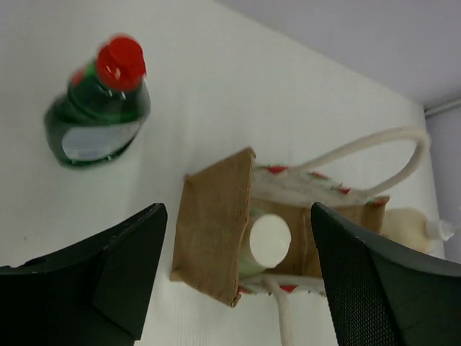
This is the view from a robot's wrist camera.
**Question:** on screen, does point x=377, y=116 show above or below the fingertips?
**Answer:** Above

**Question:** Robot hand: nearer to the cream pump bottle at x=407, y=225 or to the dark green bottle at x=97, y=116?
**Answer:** The dark green bottle

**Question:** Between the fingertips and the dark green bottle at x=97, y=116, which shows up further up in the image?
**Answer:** The dark green bottle at x=97, y=116

